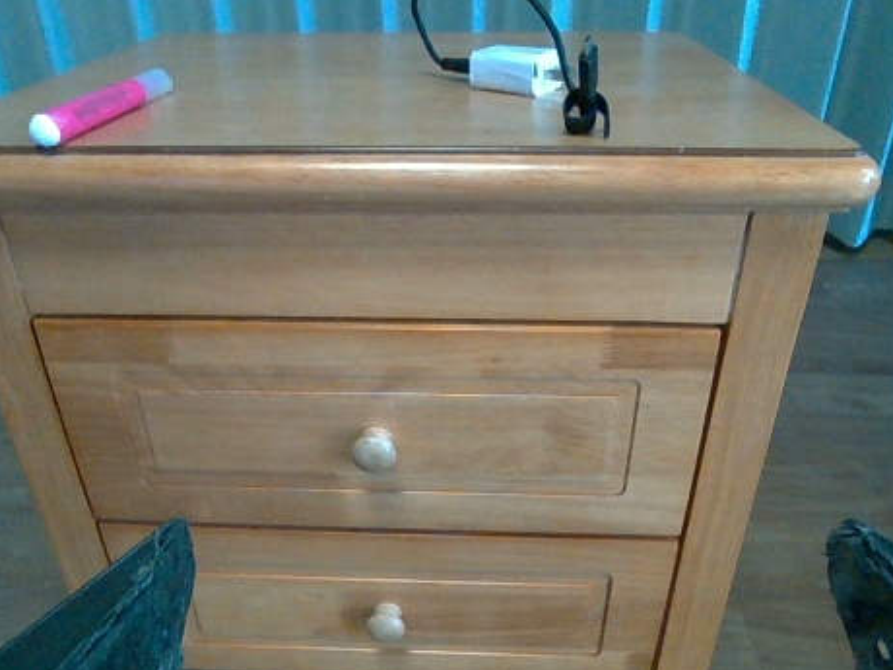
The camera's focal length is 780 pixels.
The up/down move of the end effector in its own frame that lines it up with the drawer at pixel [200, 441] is 22.0 cm down.
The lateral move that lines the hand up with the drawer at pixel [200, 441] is 15.8 cm left.
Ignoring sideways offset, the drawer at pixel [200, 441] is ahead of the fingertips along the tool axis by 32.7 cm.
